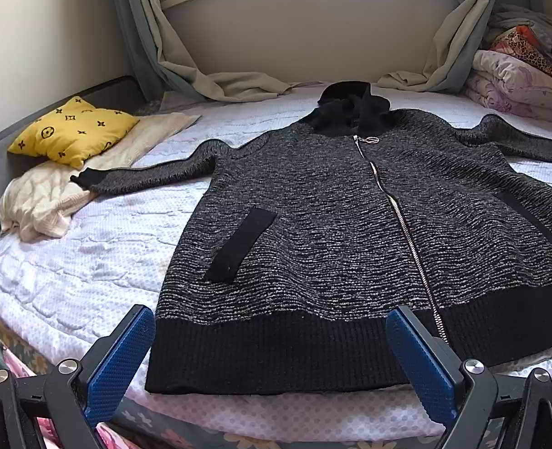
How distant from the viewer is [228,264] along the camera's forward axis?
10.04 inches

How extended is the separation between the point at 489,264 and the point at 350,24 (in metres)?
1.07

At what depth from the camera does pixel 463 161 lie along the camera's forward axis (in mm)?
342

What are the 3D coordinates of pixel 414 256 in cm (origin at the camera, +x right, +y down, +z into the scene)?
(13.2, 3.0, 24.2)

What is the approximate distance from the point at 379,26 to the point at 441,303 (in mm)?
1112

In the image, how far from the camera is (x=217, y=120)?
0.82 m

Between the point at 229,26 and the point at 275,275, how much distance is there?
3.707ft

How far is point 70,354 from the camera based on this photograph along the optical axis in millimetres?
189

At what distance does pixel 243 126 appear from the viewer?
712 mm

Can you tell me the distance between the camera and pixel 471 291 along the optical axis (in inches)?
7.45

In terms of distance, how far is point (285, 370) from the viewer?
17.2 centimetres

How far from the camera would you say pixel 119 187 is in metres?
0.49

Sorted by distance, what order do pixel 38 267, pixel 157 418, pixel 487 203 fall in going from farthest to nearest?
pixel 38 267
pixel 487 203
pixel 157 418

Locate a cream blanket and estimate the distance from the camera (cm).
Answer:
(44, 201), 44.1 cm

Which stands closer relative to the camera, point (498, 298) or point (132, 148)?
point (498, 298)

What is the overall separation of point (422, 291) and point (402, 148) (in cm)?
32.2

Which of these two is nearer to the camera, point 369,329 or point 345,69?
point 369,329

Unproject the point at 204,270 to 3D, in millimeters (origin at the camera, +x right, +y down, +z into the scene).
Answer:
(-70, 45, 265)
